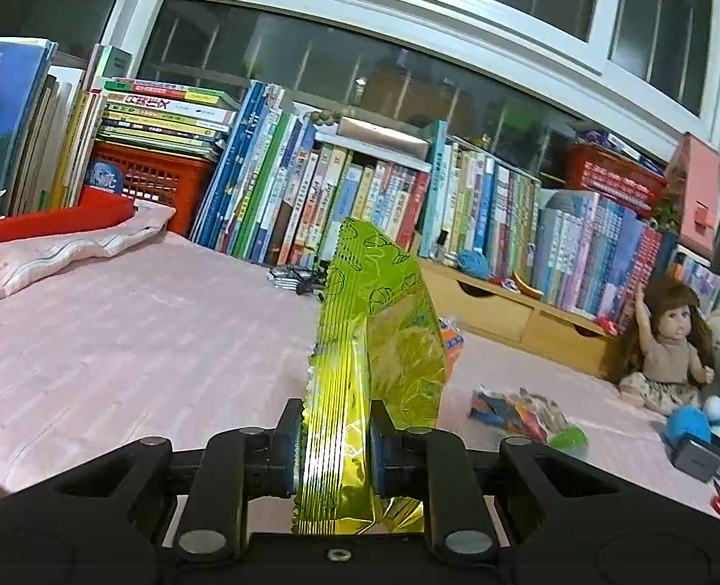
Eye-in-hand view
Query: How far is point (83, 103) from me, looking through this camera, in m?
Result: About 0.576 m
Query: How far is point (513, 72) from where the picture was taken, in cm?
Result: About 84.6 cm
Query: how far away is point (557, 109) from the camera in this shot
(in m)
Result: About 0.900 m
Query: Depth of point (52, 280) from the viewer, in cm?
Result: About 38.4 cm
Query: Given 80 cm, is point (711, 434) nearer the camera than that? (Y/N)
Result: Y
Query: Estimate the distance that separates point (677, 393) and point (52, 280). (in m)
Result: About 0.930 m
